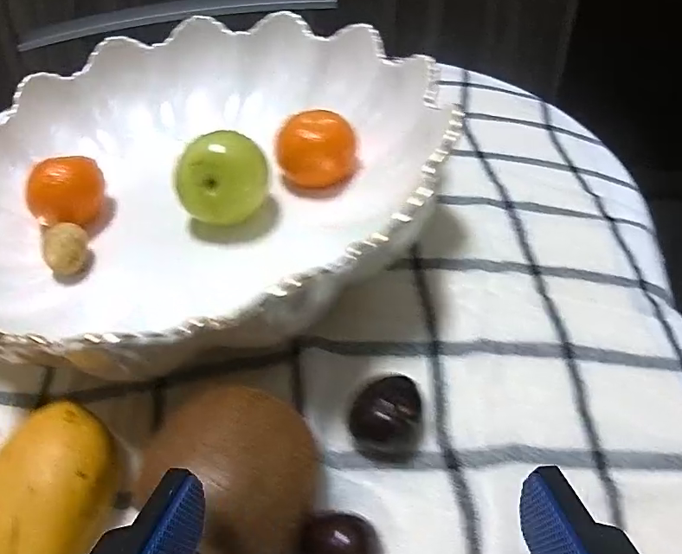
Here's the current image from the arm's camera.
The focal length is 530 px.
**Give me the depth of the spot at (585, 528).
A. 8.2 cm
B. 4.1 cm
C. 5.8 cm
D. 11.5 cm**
A

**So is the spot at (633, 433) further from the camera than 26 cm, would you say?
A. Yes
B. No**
B

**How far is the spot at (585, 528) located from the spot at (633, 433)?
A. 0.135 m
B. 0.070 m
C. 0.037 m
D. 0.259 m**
A

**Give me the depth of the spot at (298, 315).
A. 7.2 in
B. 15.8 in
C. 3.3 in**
A

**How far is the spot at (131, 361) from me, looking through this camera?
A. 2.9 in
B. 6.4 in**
B

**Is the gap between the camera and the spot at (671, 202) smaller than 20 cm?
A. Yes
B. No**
B

